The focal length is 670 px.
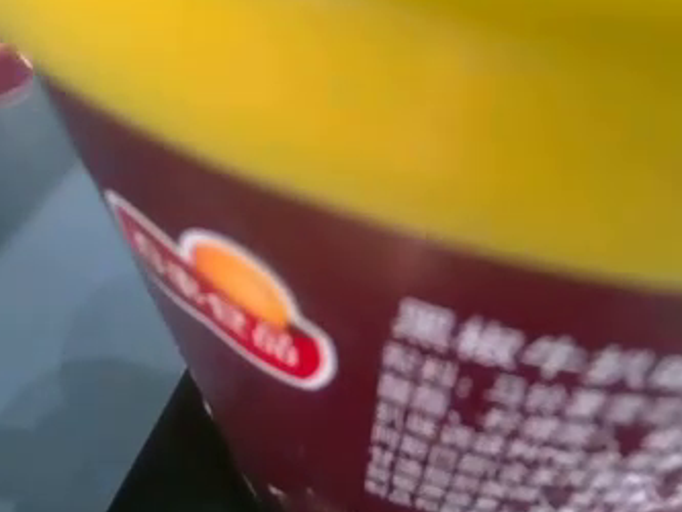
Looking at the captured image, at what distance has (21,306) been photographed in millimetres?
282

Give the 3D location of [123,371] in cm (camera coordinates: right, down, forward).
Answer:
(-8.7, 4.7, 27.2)

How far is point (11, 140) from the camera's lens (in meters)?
0.33

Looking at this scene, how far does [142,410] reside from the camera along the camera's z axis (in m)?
0.26

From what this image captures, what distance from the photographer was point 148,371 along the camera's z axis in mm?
273

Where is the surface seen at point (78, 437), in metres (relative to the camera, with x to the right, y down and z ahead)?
(-0.099, 0.069, 0.254)

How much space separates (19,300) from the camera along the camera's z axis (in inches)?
11.17

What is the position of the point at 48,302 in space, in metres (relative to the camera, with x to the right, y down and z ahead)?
(-0.122, 0.020, 0.285)

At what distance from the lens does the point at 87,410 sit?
260mm

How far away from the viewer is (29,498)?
23.8 cm

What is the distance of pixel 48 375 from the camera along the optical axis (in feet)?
0.87

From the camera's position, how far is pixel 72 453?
0.819 ft
